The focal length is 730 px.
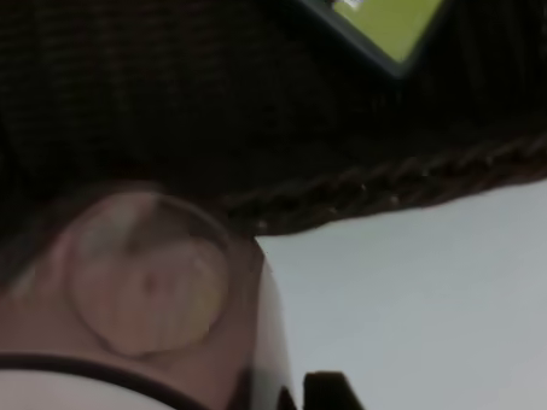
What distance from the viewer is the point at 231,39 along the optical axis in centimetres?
35.0

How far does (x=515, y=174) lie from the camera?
248 millimetres

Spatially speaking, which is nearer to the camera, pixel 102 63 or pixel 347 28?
pixel 347 28

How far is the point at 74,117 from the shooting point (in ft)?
1.172

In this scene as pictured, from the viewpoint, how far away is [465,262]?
1.161 ft

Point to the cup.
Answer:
(140,288)

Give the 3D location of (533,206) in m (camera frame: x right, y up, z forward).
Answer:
(0.122, -0.001, 0.350)

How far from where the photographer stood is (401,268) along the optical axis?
0.357 metres

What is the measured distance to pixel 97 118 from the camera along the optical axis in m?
0.357

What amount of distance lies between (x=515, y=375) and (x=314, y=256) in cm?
11.1

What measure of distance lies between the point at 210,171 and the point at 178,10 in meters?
0.078

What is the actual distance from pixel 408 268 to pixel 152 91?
15.1 cm

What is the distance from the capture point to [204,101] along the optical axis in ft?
1.157

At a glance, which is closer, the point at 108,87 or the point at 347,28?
the point at 347,28

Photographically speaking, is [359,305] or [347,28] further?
[359,305]

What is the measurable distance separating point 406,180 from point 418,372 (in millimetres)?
141

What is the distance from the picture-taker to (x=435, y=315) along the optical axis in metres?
0.356

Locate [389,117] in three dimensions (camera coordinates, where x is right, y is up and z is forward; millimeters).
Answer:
(55, 41, 347)
